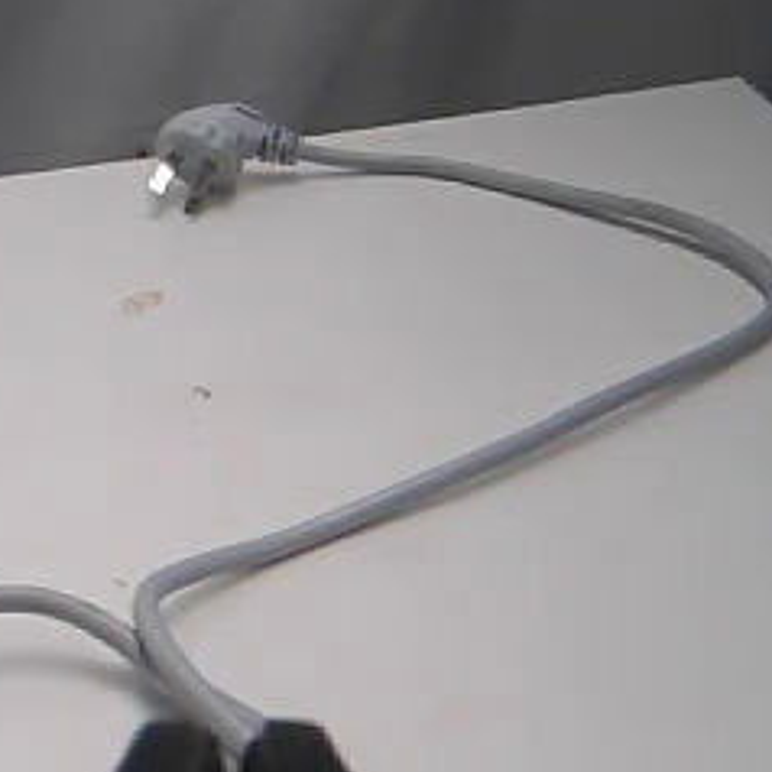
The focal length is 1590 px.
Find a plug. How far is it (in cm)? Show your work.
Position in the image: (205, 141)
Opposite edges: (151, 180), (267, 121)
Size in pixels = sqrt((267 - 151)**2 + (180 - 121)**2) = 130 px
True size ~ 5.2 cm
Distance from the camera = focal length * true size / size in pixels = 1590 * 5.2 / 130 = 63.6 cm
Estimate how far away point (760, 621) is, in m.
0.399
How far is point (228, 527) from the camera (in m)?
0.448
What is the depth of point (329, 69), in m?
0.966
